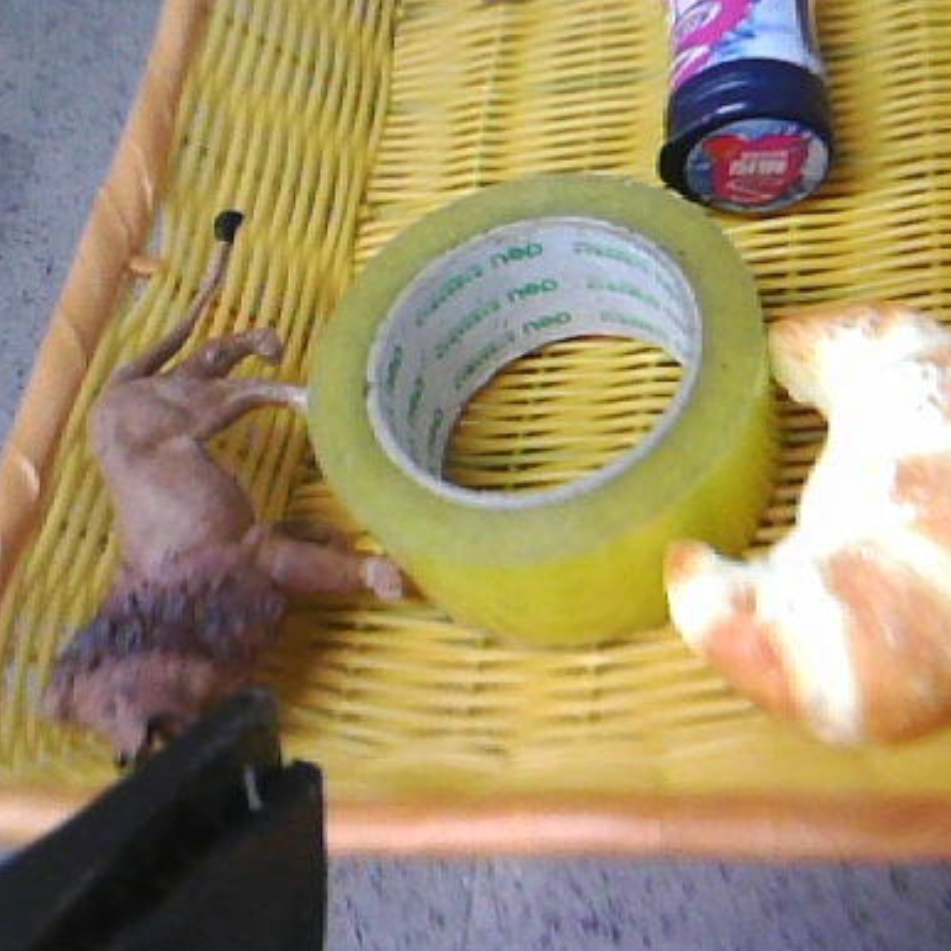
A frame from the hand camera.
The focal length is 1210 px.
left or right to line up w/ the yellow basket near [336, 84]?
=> left
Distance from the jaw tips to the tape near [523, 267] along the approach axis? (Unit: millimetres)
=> 218 millimetres
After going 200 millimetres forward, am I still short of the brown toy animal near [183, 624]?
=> no
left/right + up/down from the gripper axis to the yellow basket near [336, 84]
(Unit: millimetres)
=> 109 millimetres to the left, then 39 millimetres up
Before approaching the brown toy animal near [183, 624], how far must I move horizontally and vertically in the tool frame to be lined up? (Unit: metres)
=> 0.108 metres to the left, then 0.062 metres down
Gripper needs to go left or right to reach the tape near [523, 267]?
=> left
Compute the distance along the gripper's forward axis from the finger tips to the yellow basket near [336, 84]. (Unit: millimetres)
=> 313 millimetres
